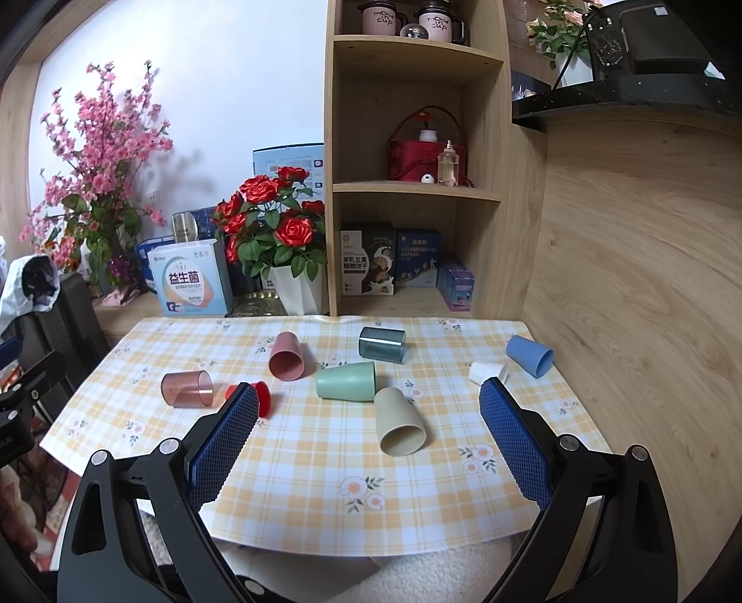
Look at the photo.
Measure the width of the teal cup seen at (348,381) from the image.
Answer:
~6.5 cm
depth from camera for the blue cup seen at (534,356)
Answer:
~53.8 cm
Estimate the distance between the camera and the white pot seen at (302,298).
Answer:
~74.8 cm
